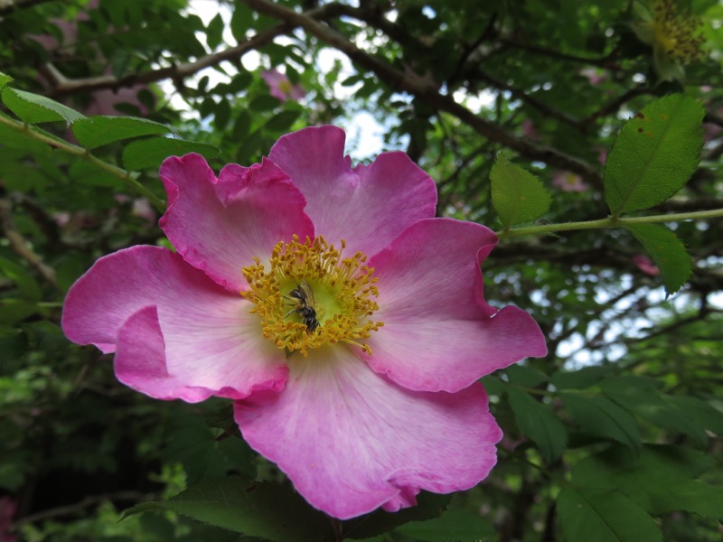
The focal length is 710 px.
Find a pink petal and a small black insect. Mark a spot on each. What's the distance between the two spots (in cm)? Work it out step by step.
Pink petal: pixel (369, 435), depth ≈ 8.9 cm
Small black insect: pixel (305, 305), depth ≈ 10.7 cm
Offset in the image plane ≈ 1.8 cm
Depth offset = 10.7 - 8.9 = 1.8 cm
Total distance = √(offset in the image plane² + depth offset²) = √(1.8² + 1.8²) = 2.5 cm
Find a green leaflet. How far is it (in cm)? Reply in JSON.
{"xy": [653, 154], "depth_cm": 9.0}
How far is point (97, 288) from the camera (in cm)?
8.5
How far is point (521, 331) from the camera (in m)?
0.093
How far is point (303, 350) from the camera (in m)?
0.097
